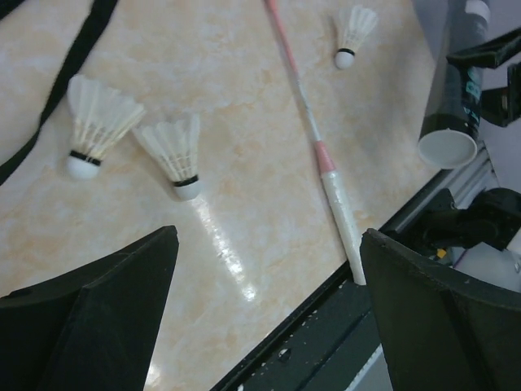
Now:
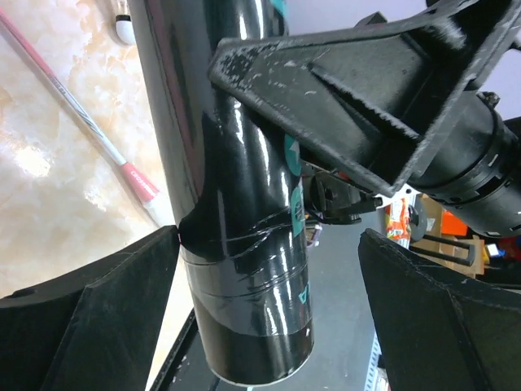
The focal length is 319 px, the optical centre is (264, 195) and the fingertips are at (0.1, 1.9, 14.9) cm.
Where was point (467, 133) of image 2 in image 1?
out of view
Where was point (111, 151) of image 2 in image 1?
[313, 129]
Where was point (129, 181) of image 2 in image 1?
[317, 154]
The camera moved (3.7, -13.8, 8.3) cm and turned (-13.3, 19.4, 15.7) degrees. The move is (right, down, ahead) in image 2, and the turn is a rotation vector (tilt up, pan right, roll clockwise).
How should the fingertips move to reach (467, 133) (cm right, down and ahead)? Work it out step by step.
Match in image 1: out of view, so can't triangulate
Estimated depth ~ 15.5 cm
Right of the camera ~ 10.0 cm
Down from the camera ~ -3.1 cm
Offset = (right, down, depth) - fingertips = (10.0, -3.1, 15.5) - (0.1, 1.9, 14.9) = (9.9, -5.0, 0.6) cm
Would closing now pinch that exact spot? no
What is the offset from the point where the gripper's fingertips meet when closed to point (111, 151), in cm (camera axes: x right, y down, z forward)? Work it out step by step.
Match in image 1: (313, 129)
Lens distortion: small
With the camera's turn undone = (313, 129) rotated by (13.3, -19.4, -15.7) degrees = (171, 48)
Disparity in y = 48 - 151 = -103 px
Pixels from centre = 48 - 195 = -147 px
Depth = (focal length * move down - pixels from centre * move ahead) / disparity = (319 * (-13.8) - (-147) * 8.3) / (-103) = (-4402.2 - (-1220.1)) / (-103) = -3182.1 / (-103) = 30.9 cm
Right of the camera ~ -15.0 cm
Down from the camera ~ -4.4 cm
Offset = (right, down, depth) - fingertips = (-15.0, -4.4, 30.9) - (0.1, 1.9, 14.9) = (-15.1, -6.3, 16.0) cm
Would closing now pinch that exact spot? no
